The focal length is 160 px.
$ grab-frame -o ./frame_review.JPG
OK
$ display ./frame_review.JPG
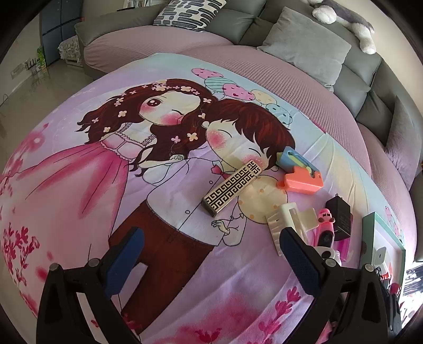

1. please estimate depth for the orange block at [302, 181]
The camera is separated from the orange block at [302, 181] by 17.5 centimeters.
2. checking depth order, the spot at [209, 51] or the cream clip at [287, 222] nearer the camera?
Measured from the camera, the closer of the spot at [209, 51] and the cream clip at [287, 222] is the cream clip at [287, 222].
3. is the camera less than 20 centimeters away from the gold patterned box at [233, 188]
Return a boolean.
true
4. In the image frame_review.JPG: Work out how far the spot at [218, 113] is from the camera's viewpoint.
The estimated depth of the spot at [218, 113] from the camera is 21.9 centimeters.
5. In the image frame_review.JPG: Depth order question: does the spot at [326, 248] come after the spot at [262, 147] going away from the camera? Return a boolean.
false
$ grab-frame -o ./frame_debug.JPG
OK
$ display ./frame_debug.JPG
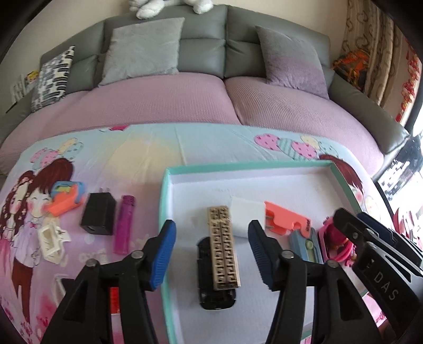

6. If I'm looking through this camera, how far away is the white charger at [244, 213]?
The camera depth at the white charger at [244, 213] is 17.1 centimeters.
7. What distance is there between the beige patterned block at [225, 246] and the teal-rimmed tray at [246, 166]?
The distance separating the beige patterned block at [225, 246] and the teal-rimmed tray at [246, 166] is roughly 12.4 centimeters.
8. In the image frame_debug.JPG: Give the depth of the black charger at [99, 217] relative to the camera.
Measured from the camera, the black charger at [99, 217] is 15.9 centimeters away.
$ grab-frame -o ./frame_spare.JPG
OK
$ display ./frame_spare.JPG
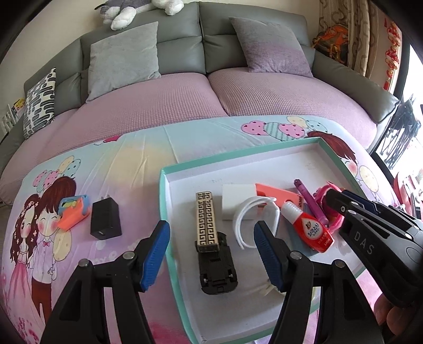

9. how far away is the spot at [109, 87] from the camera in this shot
Seen from the camera, the spot at [109, 87] lies at a depth of 55.4 centimeters.
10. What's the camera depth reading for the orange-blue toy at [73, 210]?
Measured from the camera, the orange-blue toy at [73, 210] is 19.2 centimeters away.
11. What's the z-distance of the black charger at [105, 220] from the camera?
The black charger at [105, 220] is at a depth of 17.9 centimeters.
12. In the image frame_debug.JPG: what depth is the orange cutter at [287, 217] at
The orange cutter at [287, 217] sits 17.6 centimeters from the camera.
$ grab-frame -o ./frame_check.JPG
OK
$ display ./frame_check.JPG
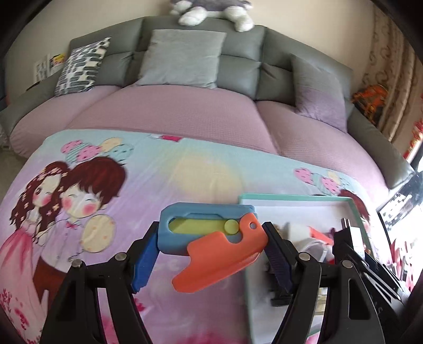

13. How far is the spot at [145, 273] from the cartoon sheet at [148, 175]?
The distance separating the spot at [145, 273] and the cartoon sheet at [148, 175] is roughly 22.6 centimeters.
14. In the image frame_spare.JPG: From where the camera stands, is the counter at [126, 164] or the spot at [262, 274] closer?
Between the counter at [126, 164] and the spot at [262, 274], the one closer to the camera is the spot at [262, 274].
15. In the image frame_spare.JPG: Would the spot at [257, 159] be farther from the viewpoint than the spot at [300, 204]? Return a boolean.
true
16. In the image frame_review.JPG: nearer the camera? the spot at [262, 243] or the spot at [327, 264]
Of the spot at [327, 264] and the spot at [262, 243], the one nearer the lens is the spot at [327, 264].
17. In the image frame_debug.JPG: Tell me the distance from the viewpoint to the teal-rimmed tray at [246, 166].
By my estimate, the teal-rimmed tray at [246, 166] is 22.2 centimeters from the camera.
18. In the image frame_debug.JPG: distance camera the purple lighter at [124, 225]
Seen from the camera, the purple lighter at [124, 225] lies at a depth of 17.6 centimeters.
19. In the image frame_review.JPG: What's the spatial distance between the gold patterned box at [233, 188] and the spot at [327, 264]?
Going straight from the gold patterned box at [233, 188] to the spot at [327, 264] covers 11.5 centimeters.
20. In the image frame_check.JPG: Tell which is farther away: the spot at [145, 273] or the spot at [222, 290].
From the camera's viewpoint, the farther of the spot at [145, 273] and the spot at [222, 290] is the spot at [222, 290].
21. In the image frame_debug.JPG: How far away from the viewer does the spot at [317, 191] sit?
By my estimate, the spot at [317, 191] is 22.8 centimeters from the camera.
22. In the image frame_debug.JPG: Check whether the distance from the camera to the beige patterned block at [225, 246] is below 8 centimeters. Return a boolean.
false
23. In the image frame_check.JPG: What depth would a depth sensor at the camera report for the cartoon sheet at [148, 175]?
Looking through the camera, the cartoon sheet at [148, 175] is about 27.7 centimeters away.
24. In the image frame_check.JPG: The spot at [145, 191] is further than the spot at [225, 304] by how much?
From the camera, the spot at [145, 191] is more distant than the spot at [225, 304] by 9.2 centimeters.
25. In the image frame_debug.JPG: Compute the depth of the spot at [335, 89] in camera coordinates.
Along the camera's viewing axis, the spot at [335, 89] is 68.5 centimeters out.
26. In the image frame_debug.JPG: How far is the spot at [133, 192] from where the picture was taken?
Looking through the camera, the spot at [133, 192] is about 21.2 centimeters away.
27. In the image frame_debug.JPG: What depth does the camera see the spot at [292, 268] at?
The camera depth at the spot at [292, 268] is 6.3 centimeters.
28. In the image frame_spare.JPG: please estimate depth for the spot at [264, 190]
The camera sees the spot at [264, 190] at a depth of 19.6 centimeters.
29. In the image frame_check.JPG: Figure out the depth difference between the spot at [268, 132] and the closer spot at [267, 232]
The spot at [268, 132] is more remote from the camera than the spot at [267, 232] by 43.3 centimeters.
